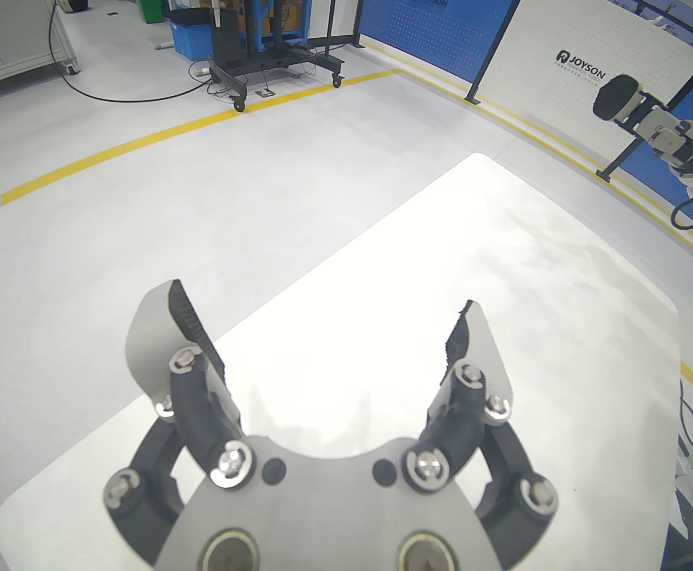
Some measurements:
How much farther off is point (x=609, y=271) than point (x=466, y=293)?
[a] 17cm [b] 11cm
[b] 11cm
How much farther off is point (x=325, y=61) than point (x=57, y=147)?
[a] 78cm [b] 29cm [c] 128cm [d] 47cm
[a] 78cm
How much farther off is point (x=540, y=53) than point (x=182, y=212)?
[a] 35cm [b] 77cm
[b] 77cm
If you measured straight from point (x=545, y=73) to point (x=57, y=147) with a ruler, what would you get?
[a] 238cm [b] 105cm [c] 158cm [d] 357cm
[d] 357cm
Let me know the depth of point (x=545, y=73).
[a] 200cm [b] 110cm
[a] 200cm
